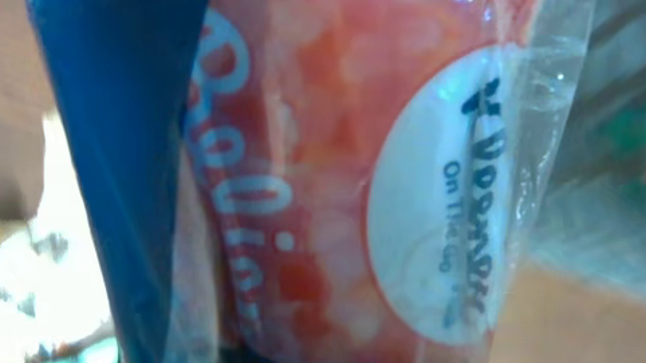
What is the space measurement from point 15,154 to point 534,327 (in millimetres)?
468

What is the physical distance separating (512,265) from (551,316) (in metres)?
0.058

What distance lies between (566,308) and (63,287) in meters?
0.432

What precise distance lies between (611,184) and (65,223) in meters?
0.443

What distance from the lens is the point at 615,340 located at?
39.4 cm

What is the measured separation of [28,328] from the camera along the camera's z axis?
1.131 feet

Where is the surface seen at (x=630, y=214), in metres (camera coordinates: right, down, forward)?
(0.269, 0.029, 0.375)

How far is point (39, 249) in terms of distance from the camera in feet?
1.033

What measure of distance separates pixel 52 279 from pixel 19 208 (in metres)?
0.064

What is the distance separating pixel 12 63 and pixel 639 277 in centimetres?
58.0

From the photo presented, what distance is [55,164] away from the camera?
32.5 cm

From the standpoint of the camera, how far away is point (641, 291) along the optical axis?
0.400 m

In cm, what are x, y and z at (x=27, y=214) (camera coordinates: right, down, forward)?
(-24.0, 2.7, 35.4)

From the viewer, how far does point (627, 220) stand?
0.376 meters

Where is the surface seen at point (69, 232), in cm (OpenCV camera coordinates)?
(-18.7, 3.7, 32.1)

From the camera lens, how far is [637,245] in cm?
37.8

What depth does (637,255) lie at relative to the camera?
0.379m

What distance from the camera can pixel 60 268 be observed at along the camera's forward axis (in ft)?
1.139
